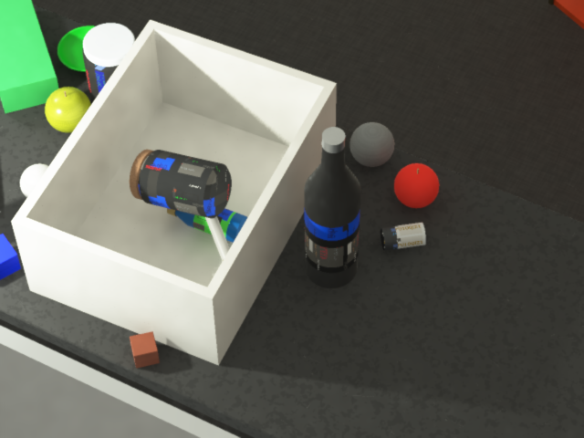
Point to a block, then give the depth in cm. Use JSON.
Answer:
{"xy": [144, 349], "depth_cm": 213.3}

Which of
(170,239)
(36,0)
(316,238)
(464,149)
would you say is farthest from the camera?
(36,0)

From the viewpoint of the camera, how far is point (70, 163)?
2177 millimetres

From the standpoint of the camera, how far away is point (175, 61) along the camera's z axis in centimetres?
233.1

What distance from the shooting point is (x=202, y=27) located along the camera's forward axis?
3.338m

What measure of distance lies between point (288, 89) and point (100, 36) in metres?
0.301

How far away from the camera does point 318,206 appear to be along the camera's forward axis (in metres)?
2.078

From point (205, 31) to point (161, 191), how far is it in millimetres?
1192

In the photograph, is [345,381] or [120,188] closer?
[345,381]

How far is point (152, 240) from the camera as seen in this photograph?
7.467 ft

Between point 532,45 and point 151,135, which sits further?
point 532,45

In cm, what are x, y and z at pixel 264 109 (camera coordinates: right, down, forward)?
(-4.1, -16.4, 232.7)

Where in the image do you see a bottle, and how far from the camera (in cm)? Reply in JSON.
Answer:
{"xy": [332, 216], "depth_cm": 208.5}

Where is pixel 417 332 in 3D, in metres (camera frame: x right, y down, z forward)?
(0.175, 0.159, 2.184)

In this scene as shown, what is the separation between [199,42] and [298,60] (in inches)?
40.12

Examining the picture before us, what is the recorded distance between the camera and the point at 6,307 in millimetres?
2215

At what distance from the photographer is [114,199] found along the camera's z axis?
2.320 meters

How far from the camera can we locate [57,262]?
212.6cm

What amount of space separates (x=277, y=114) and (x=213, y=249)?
0.228 meters
